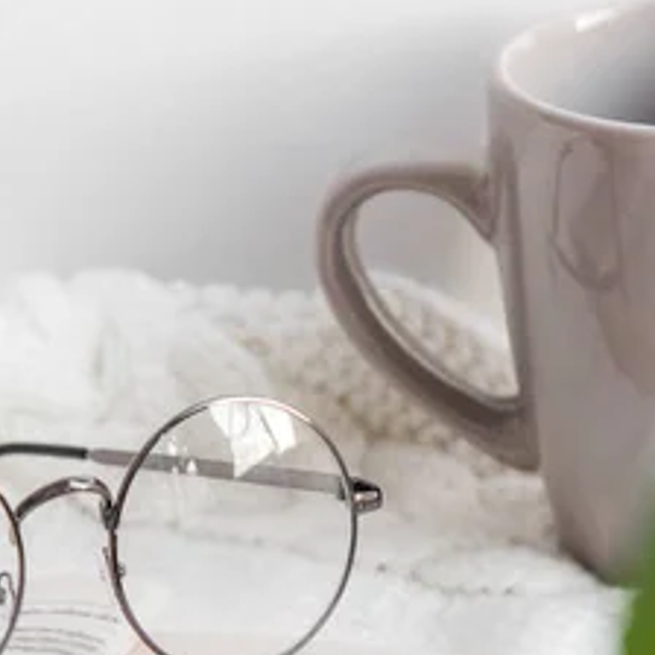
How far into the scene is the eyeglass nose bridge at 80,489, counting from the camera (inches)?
23.2 in

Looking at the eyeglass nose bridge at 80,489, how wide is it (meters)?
0.021 m

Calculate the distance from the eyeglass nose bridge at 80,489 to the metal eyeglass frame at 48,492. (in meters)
0.006 m

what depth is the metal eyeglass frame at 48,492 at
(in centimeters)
58.9 cm

